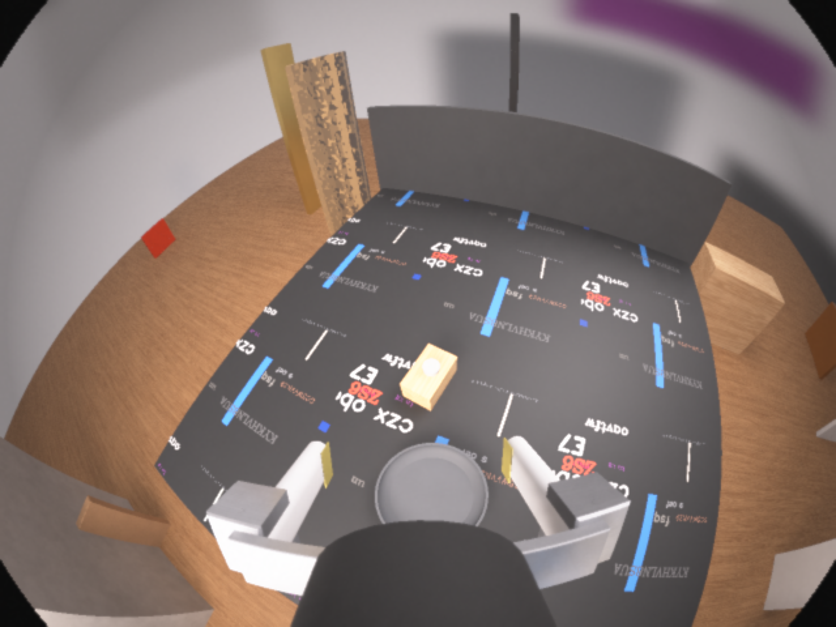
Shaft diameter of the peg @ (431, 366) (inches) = 0.9 inches
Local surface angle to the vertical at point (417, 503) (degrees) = 90°
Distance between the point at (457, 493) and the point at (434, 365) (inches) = 6.8 inches
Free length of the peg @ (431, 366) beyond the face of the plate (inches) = 0.3 inches
